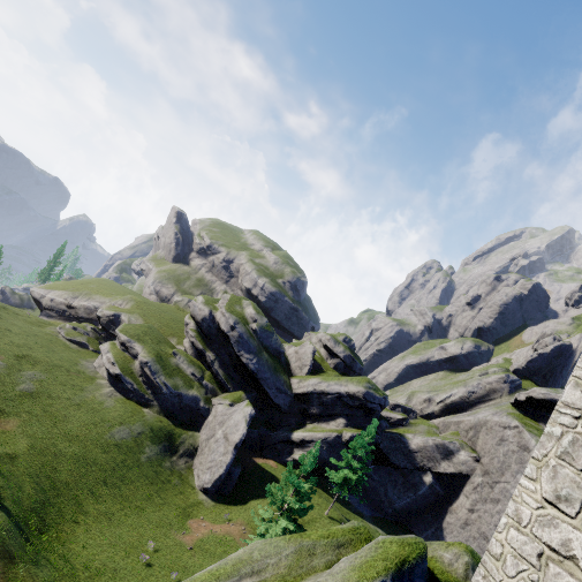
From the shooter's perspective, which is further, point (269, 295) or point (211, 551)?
point (269, 295)

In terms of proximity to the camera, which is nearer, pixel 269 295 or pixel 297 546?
pixel 297 546

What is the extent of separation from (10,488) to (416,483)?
40314 mm

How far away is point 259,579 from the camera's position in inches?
333

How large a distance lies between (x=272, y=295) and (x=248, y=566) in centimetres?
6195

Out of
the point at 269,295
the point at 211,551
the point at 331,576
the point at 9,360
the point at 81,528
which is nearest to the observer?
the point at 331,576

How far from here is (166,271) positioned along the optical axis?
75532 mm

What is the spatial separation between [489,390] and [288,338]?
37107 mm

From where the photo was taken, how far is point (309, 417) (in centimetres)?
4574

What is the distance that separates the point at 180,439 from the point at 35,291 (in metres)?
36.5

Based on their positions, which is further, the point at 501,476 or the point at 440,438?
the point at 440,438

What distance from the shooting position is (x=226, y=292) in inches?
2957

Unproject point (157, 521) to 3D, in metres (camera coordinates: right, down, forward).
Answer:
(-10.71, 18.66, 30.27)

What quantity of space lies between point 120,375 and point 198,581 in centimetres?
3676

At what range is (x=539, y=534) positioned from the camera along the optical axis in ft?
15.3

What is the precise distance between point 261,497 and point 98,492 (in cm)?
1482

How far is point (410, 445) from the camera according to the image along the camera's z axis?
149ft

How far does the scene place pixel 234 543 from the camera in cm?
3045

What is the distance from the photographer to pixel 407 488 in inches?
1746

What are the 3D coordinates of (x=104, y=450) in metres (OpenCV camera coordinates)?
(-16.40, 14.12, 33.44)

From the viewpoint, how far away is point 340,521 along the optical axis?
36293 millimetres

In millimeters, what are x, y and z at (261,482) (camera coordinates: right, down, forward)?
(-3073, 20283, 39061)

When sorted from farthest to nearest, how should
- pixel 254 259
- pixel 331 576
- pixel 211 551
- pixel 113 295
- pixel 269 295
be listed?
pixel 254 259 > pixel 269 295 > pixel 113 295 > pixel 211 551 > pixel 331 576
